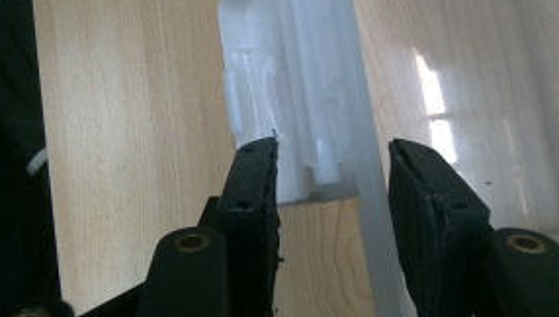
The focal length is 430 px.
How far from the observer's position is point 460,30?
0.171 metres

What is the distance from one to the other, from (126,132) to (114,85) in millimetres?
22

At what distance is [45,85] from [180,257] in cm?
16.6

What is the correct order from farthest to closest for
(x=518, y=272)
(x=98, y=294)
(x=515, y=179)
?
(x=98, y=294)
(x=515, y=179)
(x=518, y=272)

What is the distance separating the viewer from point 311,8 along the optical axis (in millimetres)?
71

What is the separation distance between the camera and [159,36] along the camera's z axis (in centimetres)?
19.1

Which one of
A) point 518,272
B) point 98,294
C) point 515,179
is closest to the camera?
point 518,272

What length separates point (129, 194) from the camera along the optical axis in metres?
0.188

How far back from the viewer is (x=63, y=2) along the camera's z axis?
0.199 m

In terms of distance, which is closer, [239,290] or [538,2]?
[239,290]

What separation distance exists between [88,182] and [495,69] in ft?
0.589

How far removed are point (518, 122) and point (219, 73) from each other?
0.125m

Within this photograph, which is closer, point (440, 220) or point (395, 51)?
point (440, 220)

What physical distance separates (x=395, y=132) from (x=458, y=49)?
1.69 inches

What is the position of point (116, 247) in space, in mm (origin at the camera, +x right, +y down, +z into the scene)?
(-70, 38, 187)

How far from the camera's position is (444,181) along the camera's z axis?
0.080 meters

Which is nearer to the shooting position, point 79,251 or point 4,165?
point 79,251

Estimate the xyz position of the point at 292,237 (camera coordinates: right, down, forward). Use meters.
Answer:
(0.005, 0.032, 0.176)

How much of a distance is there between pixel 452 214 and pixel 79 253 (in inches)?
6.68

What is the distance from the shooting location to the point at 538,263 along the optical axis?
6.2cm

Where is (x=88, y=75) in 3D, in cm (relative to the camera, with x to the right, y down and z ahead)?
(-8.6, -3.8, 19.5)

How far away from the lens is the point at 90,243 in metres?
0.189

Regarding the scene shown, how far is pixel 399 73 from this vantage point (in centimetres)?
17.4
